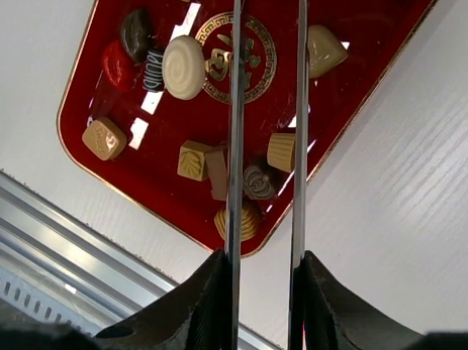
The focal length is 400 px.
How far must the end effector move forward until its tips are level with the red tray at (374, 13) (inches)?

5.6 inches

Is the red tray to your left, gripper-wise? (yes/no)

No

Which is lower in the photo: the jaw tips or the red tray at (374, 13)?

The jaw tips

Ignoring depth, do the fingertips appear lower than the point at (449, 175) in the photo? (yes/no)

Yes

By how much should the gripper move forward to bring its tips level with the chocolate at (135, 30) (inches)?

6.2 inches

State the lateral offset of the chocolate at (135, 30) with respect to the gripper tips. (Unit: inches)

Left 3.2 inches

